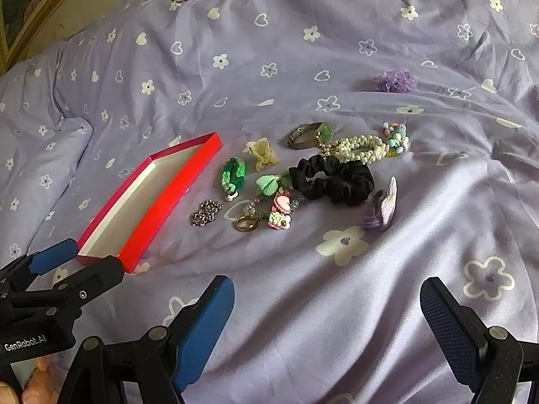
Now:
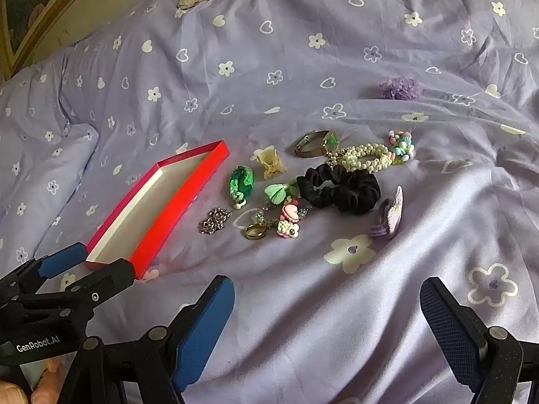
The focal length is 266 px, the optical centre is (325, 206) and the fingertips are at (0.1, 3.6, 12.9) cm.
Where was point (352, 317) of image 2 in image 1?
[344, 311]
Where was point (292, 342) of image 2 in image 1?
[283, 336]
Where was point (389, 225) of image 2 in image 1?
[382, 216]
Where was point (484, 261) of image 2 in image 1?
[480, 254]
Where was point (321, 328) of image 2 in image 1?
[313, 321]
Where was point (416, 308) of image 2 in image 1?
[411, 304]
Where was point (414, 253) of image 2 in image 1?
[408, 245]
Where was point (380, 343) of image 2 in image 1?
[373, 338]
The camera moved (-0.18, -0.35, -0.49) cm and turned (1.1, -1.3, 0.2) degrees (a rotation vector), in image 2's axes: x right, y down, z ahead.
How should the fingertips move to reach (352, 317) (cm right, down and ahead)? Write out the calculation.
Match in image 1: (344, 311)
Lens distortion: small
Without the rotation = (344, 311) rotated by (-1.1, 1.3, -0.2) degrees = (351, 317)
Parallax in x = 351 - 352 = -1 px, too small to triangulate
Estimated depth ≈ 17.0 cm
Right of the camera ≈ 1.9 cm
Down from the camera ≈ 7.6 cm
From the fingertips = (right, down, depth) - fingertips = (1.9, 7.6, 17.0) - (0.1, 3.6, 12.9) = (1.8, 4.0, 4.1) cm
Between the fingers? no
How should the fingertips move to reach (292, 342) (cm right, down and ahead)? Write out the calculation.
Match in image 1: (283, 336)
Lens distortion: too large to triangulate
Estimated depth ≈ 16.4 cm
Right of the camera ≈ -2.2 cm
Down from the camera ≈ 9.3 cm
From the fingertips = (right, down, depth) - fingertips = (-2.2, 9.3, 16.4) - (0.1, 3.6, 12.9) = (-2.3, 5.7, 3.5) cm
Between the fingers? no
